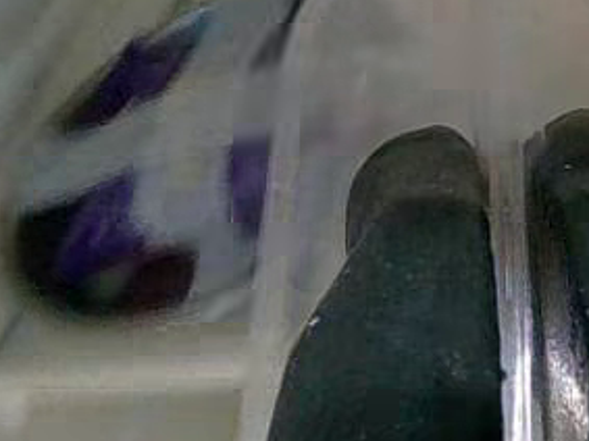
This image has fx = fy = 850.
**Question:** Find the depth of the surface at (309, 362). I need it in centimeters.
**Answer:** Roughly 6.4 centimeters.

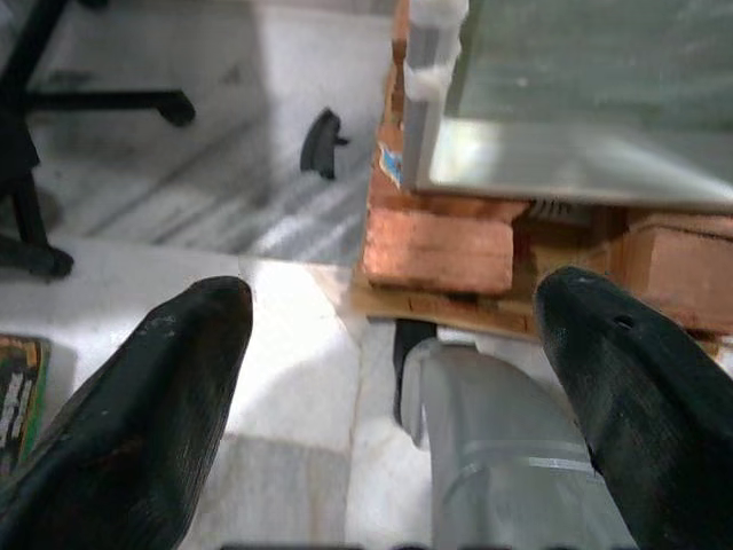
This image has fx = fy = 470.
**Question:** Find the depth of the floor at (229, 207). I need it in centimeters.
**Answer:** Roughly 76.7 centimeters.

